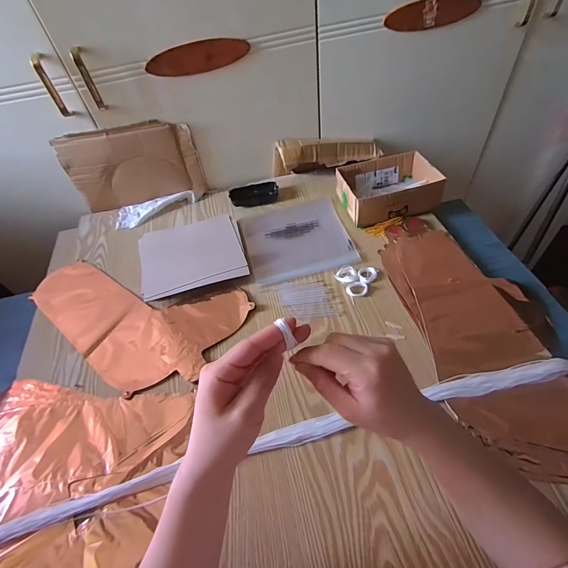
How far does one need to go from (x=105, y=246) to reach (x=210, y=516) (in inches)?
24.78

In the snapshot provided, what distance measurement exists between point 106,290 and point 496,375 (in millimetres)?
672

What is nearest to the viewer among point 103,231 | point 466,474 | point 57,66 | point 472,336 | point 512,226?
point 466,474

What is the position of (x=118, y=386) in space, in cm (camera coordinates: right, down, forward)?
(-25.5, 15.8, 51.4)

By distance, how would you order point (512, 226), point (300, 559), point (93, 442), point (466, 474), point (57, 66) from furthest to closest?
point (512, 226)
point (57, 66)
point (93, 442)
point (300, 559)
point (466, 474)

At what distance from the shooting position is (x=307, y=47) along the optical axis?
0.669 metres

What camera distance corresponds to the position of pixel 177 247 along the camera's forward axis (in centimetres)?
68.6

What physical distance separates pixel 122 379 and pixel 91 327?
0.137 metres

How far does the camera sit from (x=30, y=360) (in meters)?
0.573

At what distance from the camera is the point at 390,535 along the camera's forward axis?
1.225 feet

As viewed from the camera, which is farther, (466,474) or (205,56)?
(205,56)

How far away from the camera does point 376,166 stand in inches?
28.45

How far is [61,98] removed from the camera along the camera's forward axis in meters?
0.611

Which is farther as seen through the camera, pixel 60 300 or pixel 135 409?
pixel 60 300

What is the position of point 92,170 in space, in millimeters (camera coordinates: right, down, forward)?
(-417, -249, 730)

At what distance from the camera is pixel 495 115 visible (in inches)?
34.00

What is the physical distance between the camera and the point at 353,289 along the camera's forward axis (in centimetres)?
58.5

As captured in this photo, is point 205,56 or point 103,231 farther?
point 103,231

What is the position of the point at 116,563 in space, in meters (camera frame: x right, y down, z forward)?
(-0.204, 0.339, 0.406)

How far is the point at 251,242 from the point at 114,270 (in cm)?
28.6

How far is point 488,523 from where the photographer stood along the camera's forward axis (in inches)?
11.40

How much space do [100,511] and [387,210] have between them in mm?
662

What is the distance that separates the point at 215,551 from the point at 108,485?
0.214 meters
